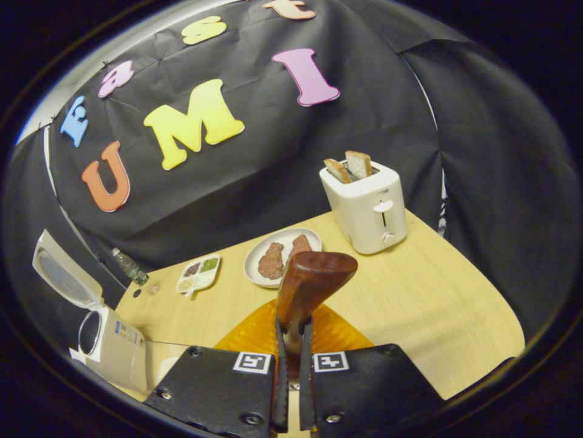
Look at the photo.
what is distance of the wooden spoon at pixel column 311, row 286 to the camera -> approximately 7.5 cm
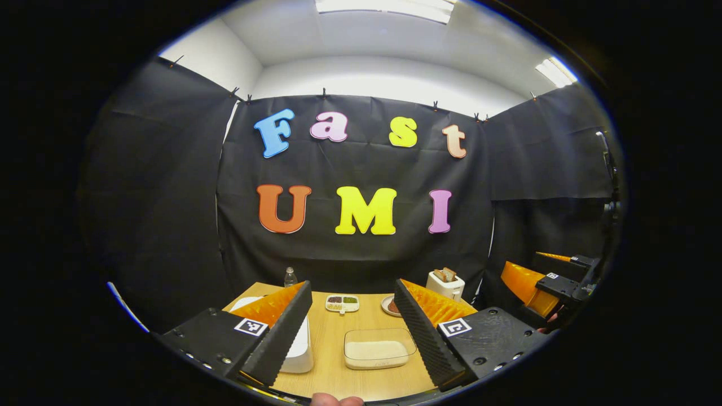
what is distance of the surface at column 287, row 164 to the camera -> approximately 91.9 cm
